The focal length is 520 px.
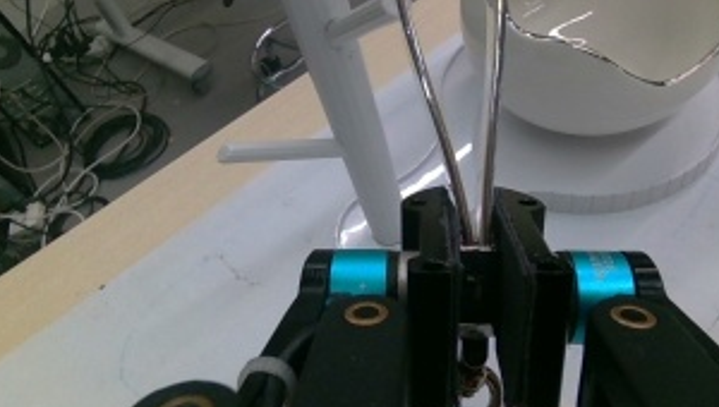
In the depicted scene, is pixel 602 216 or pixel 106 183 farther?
pixel 106 183

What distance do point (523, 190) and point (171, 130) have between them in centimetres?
134.3

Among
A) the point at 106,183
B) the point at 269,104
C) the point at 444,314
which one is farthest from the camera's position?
the point at 106,183

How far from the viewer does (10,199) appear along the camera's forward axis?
1359 mm

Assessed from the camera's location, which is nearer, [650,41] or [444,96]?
[650,41]

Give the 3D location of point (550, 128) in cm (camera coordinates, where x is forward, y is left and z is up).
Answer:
(25.8, -9.8, 3.9)

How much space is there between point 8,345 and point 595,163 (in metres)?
0.345

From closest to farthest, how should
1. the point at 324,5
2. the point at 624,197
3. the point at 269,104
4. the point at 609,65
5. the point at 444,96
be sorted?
1. the point at 324,5
2. the point at 609,65
3. the point at 624,197
4. the point at 444,96
5. the point at 269,104

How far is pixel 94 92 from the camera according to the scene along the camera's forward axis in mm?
1635

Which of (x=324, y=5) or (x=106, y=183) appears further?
(x=106, y=183)

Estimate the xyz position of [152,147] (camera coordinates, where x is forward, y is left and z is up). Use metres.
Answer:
(1.429, 0.537, 0.147)

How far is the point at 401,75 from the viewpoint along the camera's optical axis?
36.3cm

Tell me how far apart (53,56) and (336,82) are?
1883 mm

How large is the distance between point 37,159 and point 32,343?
4.530ft

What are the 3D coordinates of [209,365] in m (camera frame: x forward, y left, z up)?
(0.263, 0.072, -0.079)

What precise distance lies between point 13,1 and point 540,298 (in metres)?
2.467

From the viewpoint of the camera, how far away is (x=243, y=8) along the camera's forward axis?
176.1 centimetres

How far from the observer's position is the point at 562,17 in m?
0.294

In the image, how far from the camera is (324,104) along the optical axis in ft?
0.642

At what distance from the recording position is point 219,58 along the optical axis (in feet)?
5.292

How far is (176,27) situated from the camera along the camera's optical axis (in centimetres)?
177.7

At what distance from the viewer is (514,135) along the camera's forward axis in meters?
0.290

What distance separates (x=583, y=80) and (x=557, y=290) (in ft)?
0.564
